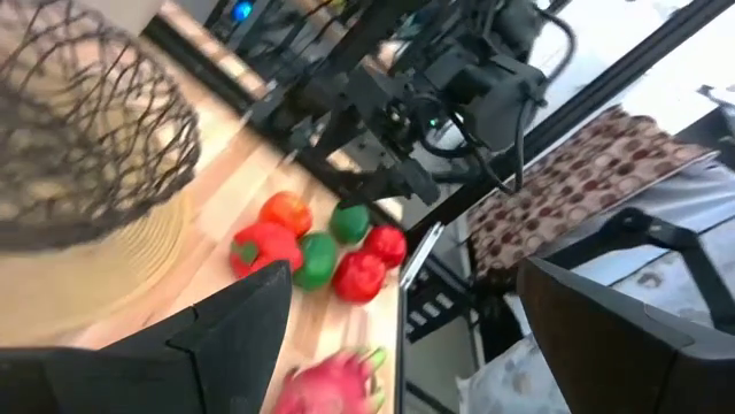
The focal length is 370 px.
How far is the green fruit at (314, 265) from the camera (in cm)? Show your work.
Real size ≈ 8.2 cm
Opposite edges: (310, 289), (322, 232)
Size in pixels = √((322 - 310)² + (289 - 232)²) = 58 px
Distance = focal length × real size / size in pixels = 370 × 8.2 / 58 = 52.3 cm
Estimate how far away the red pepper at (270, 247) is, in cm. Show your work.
Real size ≈ 8.2 cm
Opposite edges: (229, 253), (297, 244)
Size in pixels = √((297 - 229)² + (253 - 244)²) = 69 px
Distance = focal length × real size / size in pixels = 370 × 8.2 / 69 = 44.0 cm
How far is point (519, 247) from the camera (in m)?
2.671
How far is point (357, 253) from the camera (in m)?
0.577
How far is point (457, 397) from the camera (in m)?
2.154
